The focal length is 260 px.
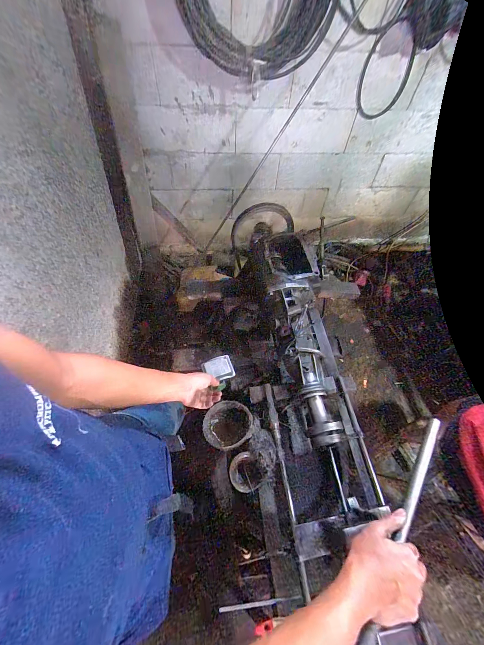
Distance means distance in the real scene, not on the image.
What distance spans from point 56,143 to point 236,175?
0.82 m

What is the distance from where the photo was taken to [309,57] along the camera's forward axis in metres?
0.99

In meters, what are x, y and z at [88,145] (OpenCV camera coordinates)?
(-0.634, -0.733, 1.095)

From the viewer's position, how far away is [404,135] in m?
1.37

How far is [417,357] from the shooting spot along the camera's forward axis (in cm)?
152.9

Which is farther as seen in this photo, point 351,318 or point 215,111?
point 351,318

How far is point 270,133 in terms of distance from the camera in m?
1.25

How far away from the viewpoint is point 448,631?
3.329 feet

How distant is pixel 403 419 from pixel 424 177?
1.38 metres

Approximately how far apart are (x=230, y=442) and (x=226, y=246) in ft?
4.50

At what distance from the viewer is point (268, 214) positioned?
917mm

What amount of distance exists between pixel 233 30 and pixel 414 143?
1051 millimetres

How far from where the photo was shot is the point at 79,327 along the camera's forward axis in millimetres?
1011

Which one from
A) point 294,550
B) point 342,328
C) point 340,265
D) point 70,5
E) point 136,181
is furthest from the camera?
point 340,265

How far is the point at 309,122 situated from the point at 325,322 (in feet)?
3.44

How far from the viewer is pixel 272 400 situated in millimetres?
693

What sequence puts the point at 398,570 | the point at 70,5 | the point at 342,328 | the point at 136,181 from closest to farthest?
the point at 398,570 < the point at 70,5 < the point at 136,181 < the point at 342,328

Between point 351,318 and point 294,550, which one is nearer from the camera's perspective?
point 294,550

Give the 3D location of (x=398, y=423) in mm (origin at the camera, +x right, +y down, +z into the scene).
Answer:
(771, 499, 1309)

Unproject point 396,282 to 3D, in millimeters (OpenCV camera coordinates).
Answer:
(1018, -266, 1746)

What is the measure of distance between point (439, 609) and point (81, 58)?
2.46 m

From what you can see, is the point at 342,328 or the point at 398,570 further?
the point at 342,328

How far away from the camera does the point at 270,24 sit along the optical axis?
3.139ft
